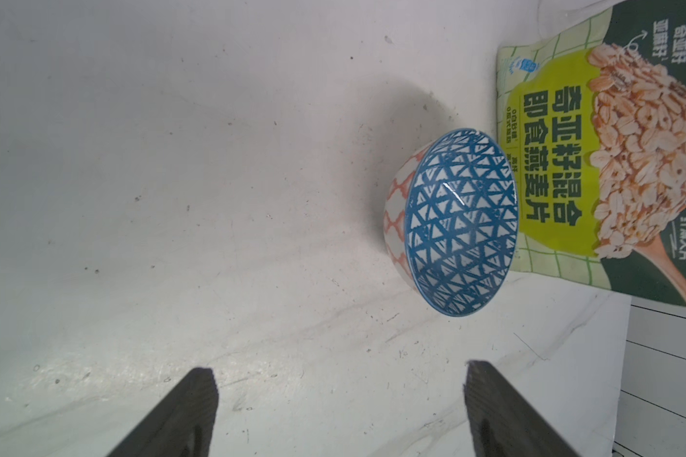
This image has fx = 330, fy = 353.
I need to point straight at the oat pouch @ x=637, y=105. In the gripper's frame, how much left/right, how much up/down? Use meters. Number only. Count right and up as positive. [0.234, 0.032]
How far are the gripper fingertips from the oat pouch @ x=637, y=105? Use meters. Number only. 0.297
